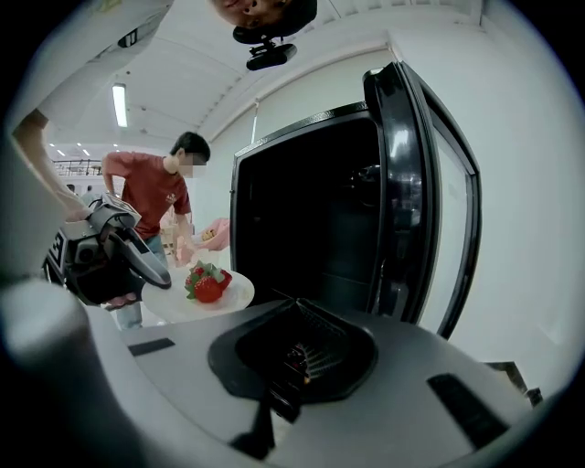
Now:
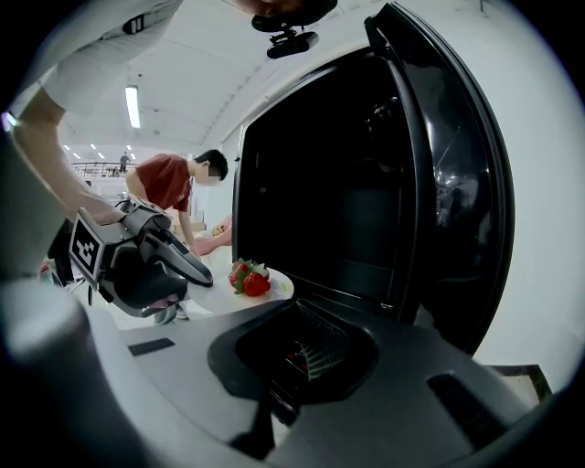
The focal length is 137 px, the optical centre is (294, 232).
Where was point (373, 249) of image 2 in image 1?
[354, 266]
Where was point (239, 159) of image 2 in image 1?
[234, 190]
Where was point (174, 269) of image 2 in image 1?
moved
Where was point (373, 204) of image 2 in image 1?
[355, 227]
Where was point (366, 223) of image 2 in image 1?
[348, 243]
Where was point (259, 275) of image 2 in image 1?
moved
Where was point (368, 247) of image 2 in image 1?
[350, 263]
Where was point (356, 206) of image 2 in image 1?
[340, 227]
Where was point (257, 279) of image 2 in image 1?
moved
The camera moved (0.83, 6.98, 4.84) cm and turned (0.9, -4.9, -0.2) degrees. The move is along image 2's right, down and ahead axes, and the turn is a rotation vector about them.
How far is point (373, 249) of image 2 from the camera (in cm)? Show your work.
Same point in image 1: (354, 266)
Lens distortion: too large to triangulate
Depth by eye ≈ 36.0 cm
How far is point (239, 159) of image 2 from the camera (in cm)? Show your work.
Same point in image 1: (234, 190)
Lens distortion: too large to triangulate
Depth by eye ≈ 27.8 cm
